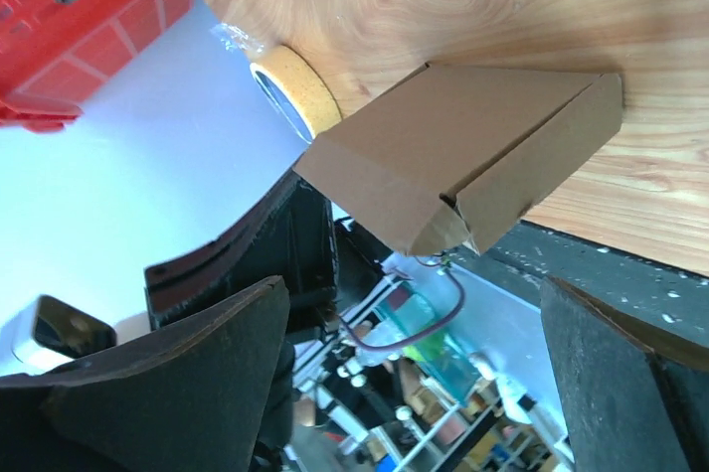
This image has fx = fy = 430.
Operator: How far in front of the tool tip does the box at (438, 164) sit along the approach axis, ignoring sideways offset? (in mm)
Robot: Approx. 38 millimetres.
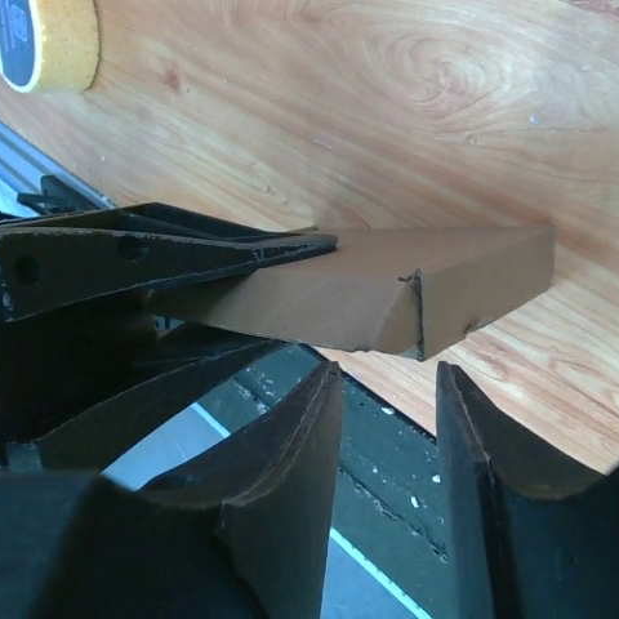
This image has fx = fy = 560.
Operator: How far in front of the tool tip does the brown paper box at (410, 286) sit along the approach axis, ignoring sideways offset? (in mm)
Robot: Approx. 18 millimetres.
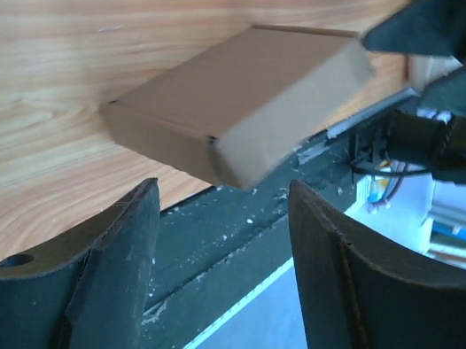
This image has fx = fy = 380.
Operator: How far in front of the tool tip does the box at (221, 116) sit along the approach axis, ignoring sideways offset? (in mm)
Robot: Approx. 35 millimetres.
